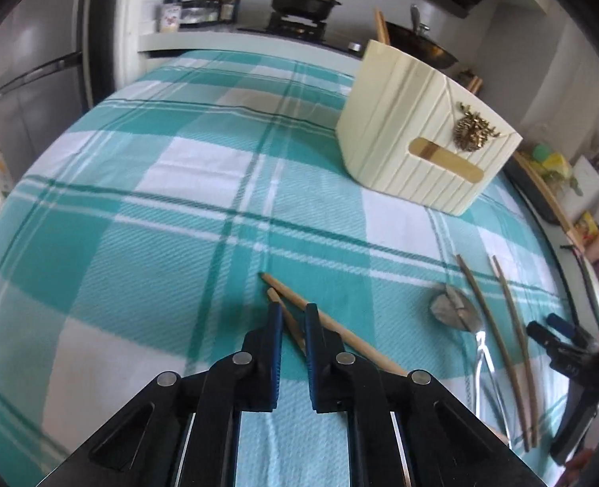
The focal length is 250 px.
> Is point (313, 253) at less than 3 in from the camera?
nope
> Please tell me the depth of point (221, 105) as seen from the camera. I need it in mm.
roughly 252 mm
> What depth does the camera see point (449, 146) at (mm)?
roughly 169 mm
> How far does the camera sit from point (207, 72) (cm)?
roughly 32.9 cm
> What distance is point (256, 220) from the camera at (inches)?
roughly 6.3 in
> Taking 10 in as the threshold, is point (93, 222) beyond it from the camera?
nope
